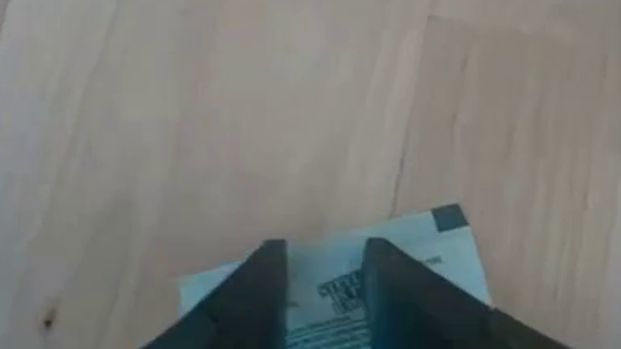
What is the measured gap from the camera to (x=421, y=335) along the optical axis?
77 mm

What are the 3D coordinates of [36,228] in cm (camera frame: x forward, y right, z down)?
(9.1, -5.0, 1.0)

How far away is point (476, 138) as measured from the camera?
10.1cm

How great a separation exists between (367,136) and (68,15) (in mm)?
61

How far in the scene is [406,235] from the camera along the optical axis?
96 millimetres

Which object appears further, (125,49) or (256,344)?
(125,49)

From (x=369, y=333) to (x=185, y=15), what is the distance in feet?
0.225

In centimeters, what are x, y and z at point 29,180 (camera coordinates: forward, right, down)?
(9.2, -5.1, 0.1)

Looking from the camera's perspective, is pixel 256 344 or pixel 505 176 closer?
pixel 256 344

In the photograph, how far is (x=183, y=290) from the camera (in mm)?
89

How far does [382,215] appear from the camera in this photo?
0.097 m

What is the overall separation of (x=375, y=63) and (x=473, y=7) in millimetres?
22

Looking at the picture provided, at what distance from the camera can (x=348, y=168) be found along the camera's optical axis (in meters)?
0.098

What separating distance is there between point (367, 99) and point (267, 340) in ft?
0.158

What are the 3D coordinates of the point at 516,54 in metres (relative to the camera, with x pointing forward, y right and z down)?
(0.103, 0.039, -0.023)

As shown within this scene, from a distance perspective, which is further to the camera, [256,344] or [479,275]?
[479,275]

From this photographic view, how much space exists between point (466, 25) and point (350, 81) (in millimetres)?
25

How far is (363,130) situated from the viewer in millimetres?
99

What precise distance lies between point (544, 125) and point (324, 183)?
0.140 ft

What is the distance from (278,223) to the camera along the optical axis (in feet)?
0.313

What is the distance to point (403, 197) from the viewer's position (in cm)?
9.8
